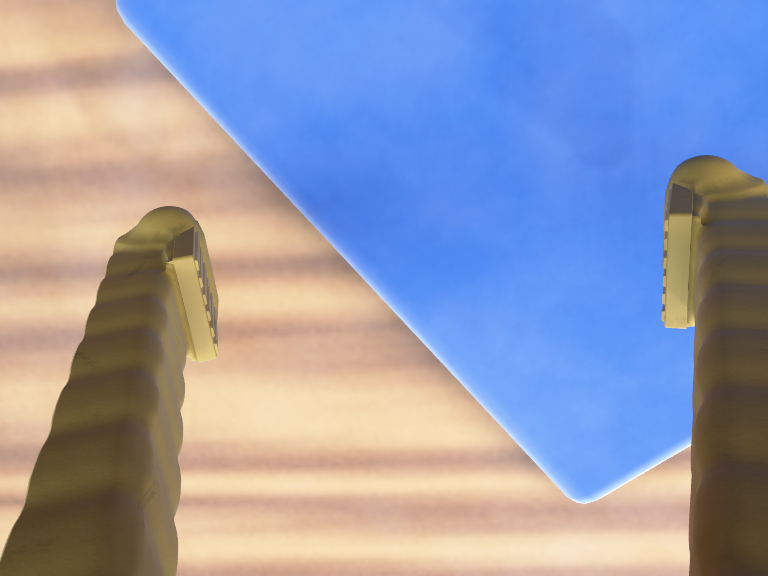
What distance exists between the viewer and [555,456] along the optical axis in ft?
0.995

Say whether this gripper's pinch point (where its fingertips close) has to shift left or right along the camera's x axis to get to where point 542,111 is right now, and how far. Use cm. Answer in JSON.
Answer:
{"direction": "right", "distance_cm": 4.0}

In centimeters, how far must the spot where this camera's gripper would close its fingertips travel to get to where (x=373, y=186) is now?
4.2

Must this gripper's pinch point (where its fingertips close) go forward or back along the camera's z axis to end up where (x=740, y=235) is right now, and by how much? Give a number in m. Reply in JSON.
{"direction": "back", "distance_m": 0.064}

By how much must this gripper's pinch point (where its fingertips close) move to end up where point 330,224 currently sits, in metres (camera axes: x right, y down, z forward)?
(-0.035, -0.009, 0.038)

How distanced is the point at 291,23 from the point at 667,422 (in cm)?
21.0

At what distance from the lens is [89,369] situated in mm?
146

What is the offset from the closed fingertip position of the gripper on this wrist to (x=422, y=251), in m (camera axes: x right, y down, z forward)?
(0.000, 0.001, 0.039)

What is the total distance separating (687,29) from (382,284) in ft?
0.446

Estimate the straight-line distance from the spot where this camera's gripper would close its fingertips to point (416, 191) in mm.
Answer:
36

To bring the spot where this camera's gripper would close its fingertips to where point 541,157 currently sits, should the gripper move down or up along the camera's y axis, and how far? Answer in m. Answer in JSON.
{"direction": "up", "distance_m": 0.031}

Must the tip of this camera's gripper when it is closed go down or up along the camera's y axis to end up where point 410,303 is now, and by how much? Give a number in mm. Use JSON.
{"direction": "down", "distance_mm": 21}

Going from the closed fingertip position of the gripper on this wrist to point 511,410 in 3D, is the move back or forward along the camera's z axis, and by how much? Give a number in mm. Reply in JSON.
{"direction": "forward", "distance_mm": 63}

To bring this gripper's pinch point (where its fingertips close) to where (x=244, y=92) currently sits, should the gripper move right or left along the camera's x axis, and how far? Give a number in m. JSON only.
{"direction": "left", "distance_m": 0.063}

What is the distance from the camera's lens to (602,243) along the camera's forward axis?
0.265 m

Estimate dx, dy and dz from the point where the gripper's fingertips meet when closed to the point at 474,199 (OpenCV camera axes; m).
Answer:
(0.018, -0.017, 0.030)

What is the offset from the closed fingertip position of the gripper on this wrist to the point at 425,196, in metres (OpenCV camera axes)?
(0.000, -0.018, 0.031)

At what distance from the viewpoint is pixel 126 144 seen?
287 millimetres

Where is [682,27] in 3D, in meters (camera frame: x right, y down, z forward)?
(0.097, -0.084, 0.235)

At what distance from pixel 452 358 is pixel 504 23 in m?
0.127
